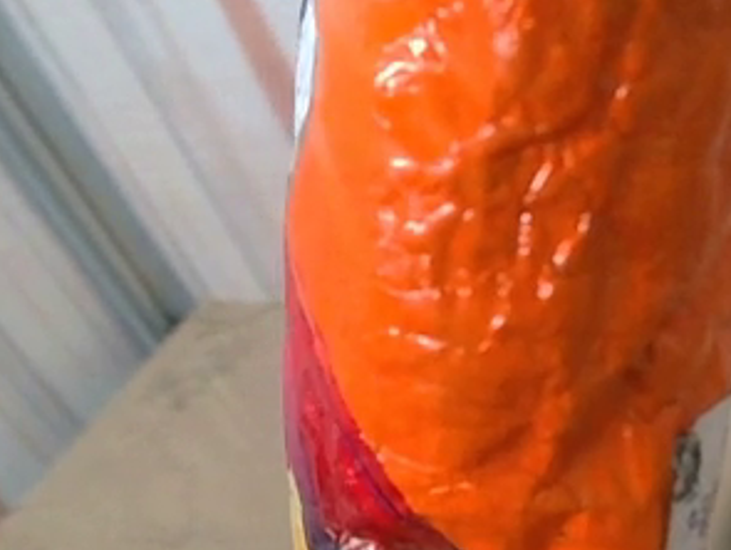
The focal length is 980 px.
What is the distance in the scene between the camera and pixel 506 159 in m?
0.05

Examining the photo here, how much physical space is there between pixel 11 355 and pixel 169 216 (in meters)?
0.19

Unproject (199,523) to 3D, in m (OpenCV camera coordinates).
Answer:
(-0.122, 0.185, 0.729)

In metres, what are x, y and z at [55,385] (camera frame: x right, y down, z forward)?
(-0.290, 0.105, 0.949)

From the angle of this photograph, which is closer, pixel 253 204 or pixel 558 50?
pixel 558 50

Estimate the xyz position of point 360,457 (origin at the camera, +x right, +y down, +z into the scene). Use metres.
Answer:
(0.000, 0.011, 0.061)

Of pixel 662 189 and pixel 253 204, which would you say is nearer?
pixel 662 189

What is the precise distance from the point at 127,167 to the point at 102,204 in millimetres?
67

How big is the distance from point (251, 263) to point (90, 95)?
19.8cm

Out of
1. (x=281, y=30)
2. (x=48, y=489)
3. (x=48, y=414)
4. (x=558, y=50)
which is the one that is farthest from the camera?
(x=48, y=414)

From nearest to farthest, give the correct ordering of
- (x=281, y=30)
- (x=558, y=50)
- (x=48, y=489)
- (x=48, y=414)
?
(x=558, y=50) → (x=281, y=30) → (x=48, y=489) → (x=48, y=414)

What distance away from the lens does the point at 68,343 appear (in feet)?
3.14

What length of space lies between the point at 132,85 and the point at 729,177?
0.81m

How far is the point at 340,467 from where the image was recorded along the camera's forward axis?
0.06 metres

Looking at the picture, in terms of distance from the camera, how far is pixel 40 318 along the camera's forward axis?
0.94 meters

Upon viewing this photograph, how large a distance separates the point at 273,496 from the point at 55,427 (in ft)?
1.06

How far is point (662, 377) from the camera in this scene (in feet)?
0.18

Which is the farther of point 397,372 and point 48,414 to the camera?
point 48,414

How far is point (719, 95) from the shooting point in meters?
0.05

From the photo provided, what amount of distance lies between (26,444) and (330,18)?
36.84 inches

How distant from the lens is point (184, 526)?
2.414 feet

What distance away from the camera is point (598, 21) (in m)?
0.05

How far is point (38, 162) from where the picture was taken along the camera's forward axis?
0.93 m
